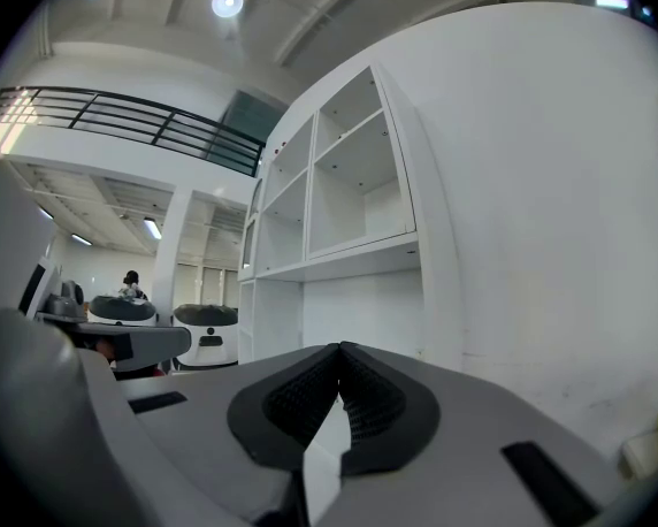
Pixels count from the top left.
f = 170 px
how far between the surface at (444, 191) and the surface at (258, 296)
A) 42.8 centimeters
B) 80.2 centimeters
B
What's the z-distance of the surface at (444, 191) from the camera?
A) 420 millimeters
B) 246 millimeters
A
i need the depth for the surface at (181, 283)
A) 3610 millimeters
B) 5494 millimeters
B
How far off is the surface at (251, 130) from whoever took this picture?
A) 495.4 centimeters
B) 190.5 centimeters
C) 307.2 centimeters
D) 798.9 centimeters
C
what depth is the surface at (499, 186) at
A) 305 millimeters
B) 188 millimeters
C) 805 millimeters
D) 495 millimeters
A
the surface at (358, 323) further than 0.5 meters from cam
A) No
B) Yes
B
